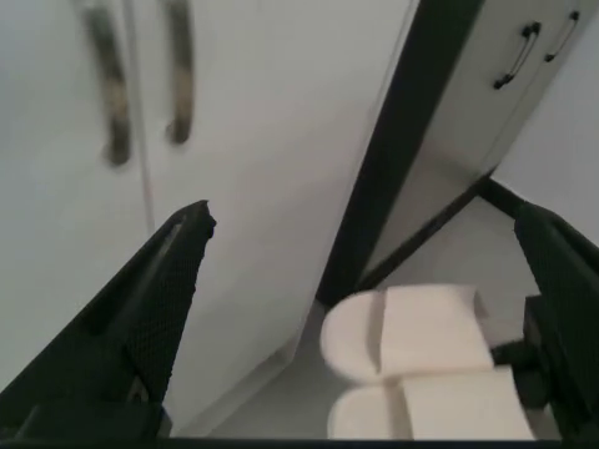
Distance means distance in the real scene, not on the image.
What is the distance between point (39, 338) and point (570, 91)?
132.5cm

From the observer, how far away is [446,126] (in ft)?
2.262

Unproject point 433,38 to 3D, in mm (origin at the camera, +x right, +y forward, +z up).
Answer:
(183, 546, 256)

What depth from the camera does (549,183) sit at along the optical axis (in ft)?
4.077

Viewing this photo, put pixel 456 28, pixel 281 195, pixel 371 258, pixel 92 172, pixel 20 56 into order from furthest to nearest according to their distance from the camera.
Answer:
pixel 371 258 > pixel 456 28 > pixel 281 195 > pixel 92 172 > pixel 20 56

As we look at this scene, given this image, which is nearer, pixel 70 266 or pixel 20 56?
pixel 20 56

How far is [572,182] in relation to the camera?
3.927ft

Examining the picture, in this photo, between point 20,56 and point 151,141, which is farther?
point 151,141

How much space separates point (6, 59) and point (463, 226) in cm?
130.6

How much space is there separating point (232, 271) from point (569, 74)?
1.143 metres

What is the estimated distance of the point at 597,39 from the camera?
1.006 meters

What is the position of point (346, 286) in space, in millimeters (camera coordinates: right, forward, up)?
(102, 895, -137)

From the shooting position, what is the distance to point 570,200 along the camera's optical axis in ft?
4.004

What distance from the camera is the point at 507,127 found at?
1.064 metres

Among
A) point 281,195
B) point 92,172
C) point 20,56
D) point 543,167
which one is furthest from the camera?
point 543,167

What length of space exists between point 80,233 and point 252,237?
18.9 centimetres

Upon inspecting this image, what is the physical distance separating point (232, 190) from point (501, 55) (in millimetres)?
562

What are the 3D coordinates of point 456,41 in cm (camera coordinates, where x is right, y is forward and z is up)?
(21.1, 53.6, 24.8)

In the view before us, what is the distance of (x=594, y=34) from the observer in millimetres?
1005

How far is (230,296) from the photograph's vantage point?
1.573 feet

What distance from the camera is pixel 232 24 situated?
0.302 m

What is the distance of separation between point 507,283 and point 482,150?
0.437 metres
